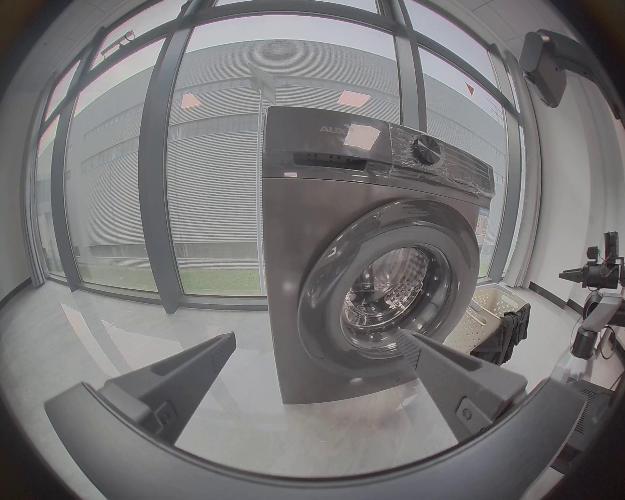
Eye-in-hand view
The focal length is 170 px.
Q: I want to know how far the surface at (364, 332) is from the camera.
A: Depth: 425mm.
Q: So how far is the surface at (265, 211) from the surface at (364, 332)?
A: Around 395mm, point to point.
Q: Tell me the distance from the viewpoint to the surface at (212, 288).
A: 991mm from the camera.
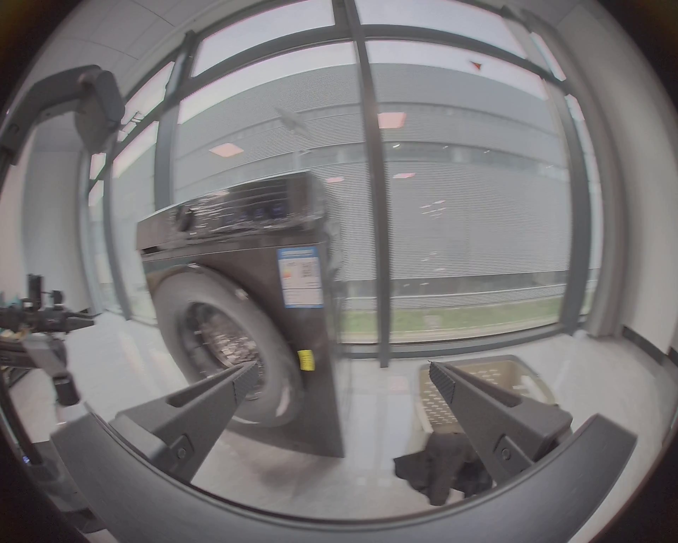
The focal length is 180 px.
Q: I want to know how far the grey building at (481, 213) is from the camera.
A: Depth: 800mm.
Q: So how far is the grey building at (481, 213) from the surface at (368, 356)?
A: Around 1014mm, point to point.
Q: Tell me the distance from the viewpoint to the surface at (229, 263).
A: 317mm from the camera.
